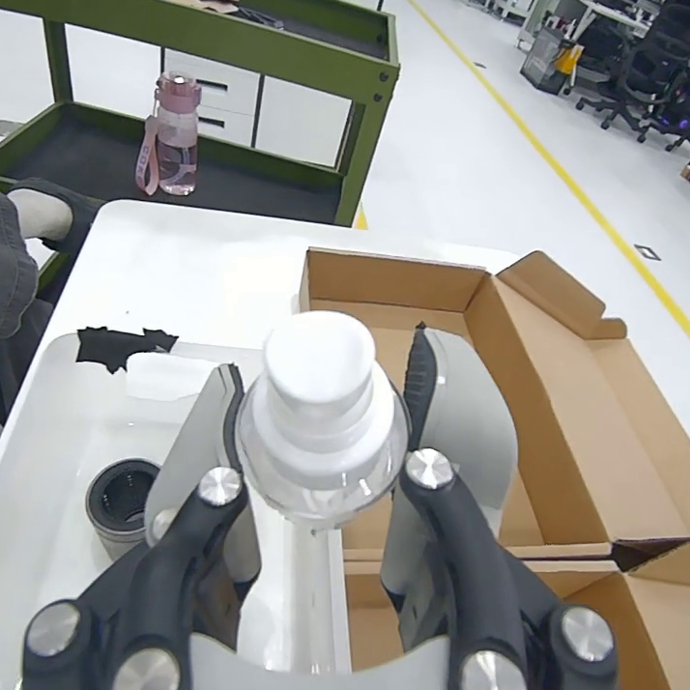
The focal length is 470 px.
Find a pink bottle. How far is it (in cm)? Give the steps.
Pixel: (175, 133)
Edges: (144, 133), (197, 137)
Size in the image = √((197 − 144)² + (137 − 133)²) = 53 px
Real size ≈ 10.1 cm
Distance = focal length × real size ÷ size in the image = 470 × 10.1 ÷ 53 = 89.6 cm
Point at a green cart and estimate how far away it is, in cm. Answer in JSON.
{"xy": [126, 4], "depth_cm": 55.8}
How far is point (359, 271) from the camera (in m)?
0.513
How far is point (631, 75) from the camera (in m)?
3.500
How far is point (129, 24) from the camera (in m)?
0.577
